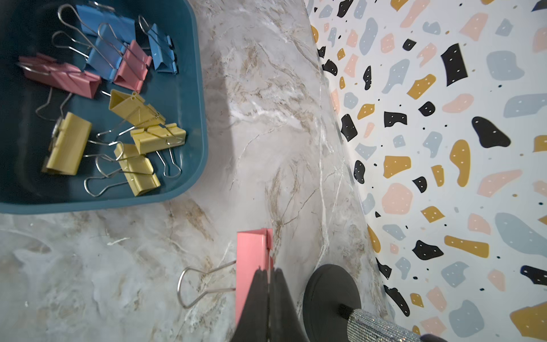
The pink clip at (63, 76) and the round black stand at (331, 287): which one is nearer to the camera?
pink clip
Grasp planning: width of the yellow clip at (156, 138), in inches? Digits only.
1.1
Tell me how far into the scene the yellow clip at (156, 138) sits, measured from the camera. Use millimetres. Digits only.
210
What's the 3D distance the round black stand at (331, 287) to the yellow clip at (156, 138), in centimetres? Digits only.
30.3
